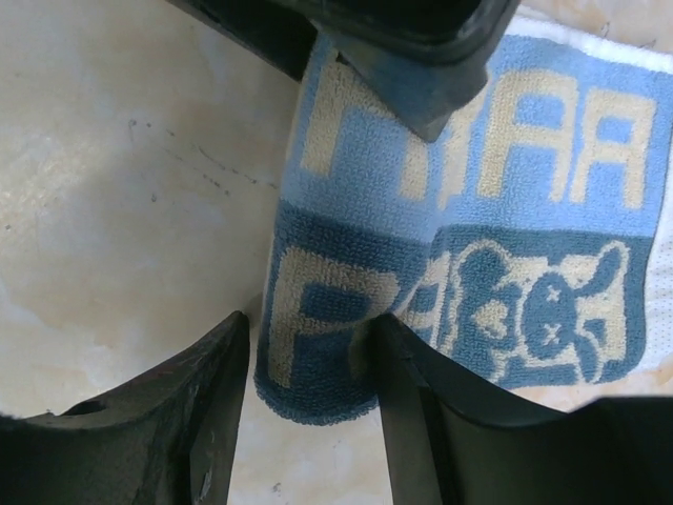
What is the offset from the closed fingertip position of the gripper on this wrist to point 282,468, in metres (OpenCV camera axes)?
(-0.013, 0.062, 0.025)

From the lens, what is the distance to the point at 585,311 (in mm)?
177

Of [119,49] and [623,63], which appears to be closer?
[119,49]

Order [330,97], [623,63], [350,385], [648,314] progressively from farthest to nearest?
[648,314]
[623,63]
[350,385]
[330,97]

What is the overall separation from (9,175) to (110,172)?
2.4cm

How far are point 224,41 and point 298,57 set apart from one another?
23 mm

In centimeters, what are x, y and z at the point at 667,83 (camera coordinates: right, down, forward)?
(12.1, -6.2, 16.8)

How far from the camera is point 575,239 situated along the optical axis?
0.170m

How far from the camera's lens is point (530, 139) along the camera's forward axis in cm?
15.4

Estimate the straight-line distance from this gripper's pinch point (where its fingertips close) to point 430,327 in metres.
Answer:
0.042

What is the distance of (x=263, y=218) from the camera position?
5.68 inches

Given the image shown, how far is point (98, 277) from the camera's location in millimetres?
130

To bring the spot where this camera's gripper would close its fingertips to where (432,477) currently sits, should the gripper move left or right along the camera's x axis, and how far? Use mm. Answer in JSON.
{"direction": "right", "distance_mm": 23}

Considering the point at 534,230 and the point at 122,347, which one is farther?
the point at 534,230

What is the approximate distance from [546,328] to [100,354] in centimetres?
15.5

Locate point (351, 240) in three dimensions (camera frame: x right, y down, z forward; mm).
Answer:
(4, -3, 118)

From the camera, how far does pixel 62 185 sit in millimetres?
120

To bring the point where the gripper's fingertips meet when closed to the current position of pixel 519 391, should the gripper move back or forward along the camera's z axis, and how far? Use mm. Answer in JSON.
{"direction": "forward", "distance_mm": 40}

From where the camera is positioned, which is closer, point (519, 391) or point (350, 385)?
point (350, 385)

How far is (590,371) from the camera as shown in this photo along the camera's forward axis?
17.9cm

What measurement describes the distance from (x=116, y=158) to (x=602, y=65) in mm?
162

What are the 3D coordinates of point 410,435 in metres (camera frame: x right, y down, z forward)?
(0.014, 0.035, 0.087)

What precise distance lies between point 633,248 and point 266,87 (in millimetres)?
152

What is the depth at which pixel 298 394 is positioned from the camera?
129 mm

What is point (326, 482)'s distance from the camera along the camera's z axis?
18.3 centimetres

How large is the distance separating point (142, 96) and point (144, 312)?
0.063 m

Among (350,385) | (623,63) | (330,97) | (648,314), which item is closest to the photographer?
(330,97)
